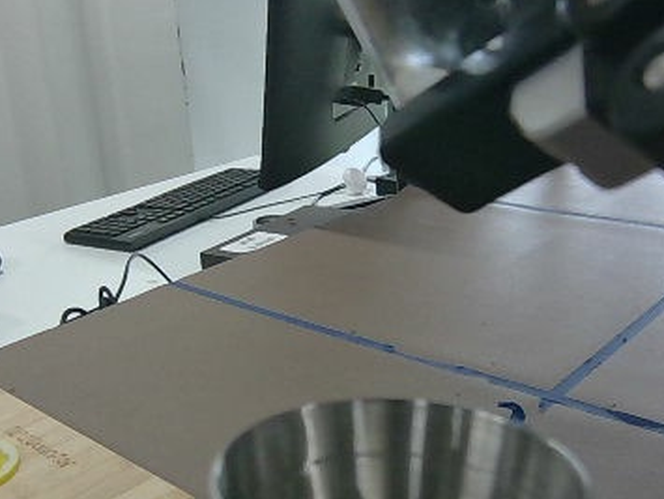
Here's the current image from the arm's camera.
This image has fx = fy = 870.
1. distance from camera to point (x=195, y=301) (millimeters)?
781 mm
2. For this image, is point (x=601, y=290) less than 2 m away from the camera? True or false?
True
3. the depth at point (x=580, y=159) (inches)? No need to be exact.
4 in
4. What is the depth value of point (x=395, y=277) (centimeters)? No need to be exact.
81 cm
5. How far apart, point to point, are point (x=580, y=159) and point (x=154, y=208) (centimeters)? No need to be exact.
136 cm
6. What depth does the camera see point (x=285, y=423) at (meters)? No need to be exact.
0.22 m
